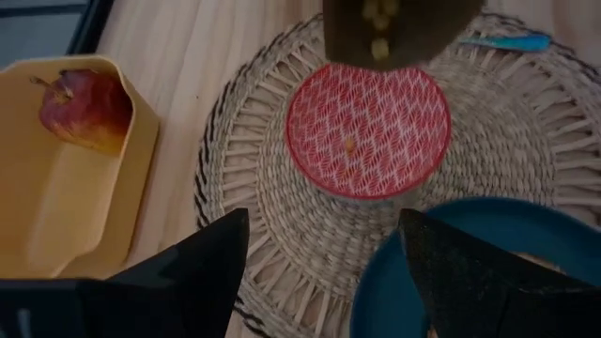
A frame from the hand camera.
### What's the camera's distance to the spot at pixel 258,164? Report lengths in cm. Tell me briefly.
The z-distance from the camera to the spot at pixel 258,164 is 29.4 centimetres.

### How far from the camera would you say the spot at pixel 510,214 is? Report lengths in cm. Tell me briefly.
Looking through the camera, the spot at pixel 510,214 is about 22.0 centimetres away.

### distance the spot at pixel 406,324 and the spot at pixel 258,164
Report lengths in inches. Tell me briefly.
The distance from the spot at pixel 406,324 to the spot at pixel 258,164 is 7.2 inches.

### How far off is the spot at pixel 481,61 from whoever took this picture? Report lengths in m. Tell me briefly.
Measured from the camera, the spot at pixel 481,61 is 0.287 metres away.

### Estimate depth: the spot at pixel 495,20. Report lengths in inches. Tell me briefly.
The range from the camera to the spot at pixel 495,20 is 11.8 inches.

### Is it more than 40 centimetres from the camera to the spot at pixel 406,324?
No.

